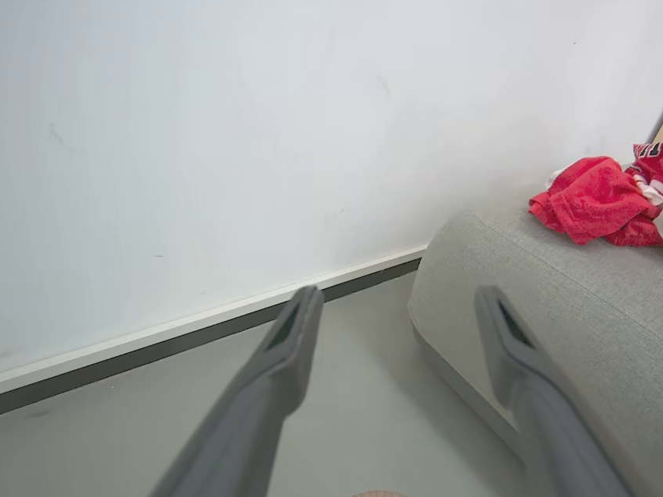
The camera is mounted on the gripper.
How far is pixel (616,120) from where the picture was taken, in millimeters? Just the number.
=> 1089
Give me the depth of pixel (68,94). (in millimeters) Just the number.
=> 418
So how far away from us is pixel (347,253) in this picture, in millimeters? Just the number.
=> 766
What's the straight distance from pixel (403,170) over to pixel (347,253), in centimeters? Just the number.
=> 19.7
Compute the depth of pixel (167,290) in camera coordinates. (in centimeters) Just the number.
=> 59.7
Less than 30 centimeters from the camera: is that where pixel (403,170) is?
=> No.
